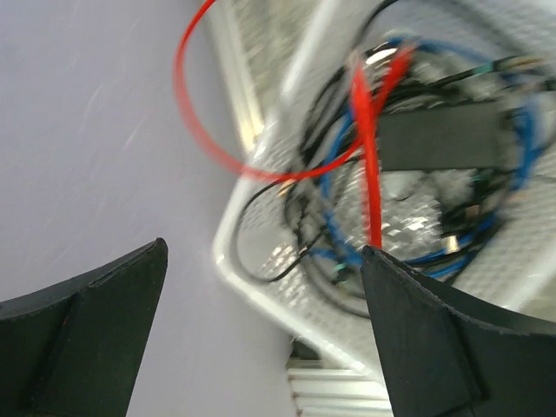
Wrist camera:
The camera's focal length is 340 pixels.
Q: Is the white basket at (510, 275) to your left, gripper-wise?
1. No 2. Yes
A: 1
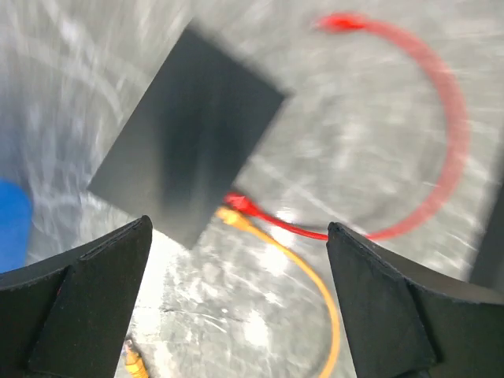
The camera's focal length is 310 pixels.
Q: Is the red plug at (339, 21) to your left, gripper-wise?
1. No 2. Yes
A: 1
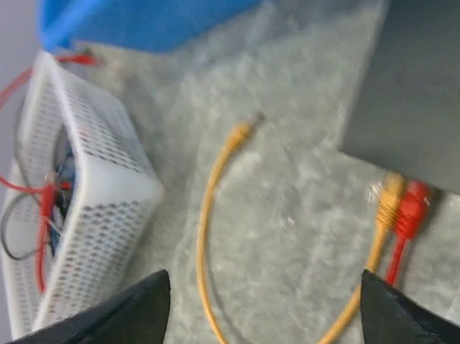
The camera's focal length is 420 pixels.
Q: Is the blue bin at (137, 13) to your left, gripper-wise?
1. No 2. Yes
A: 2
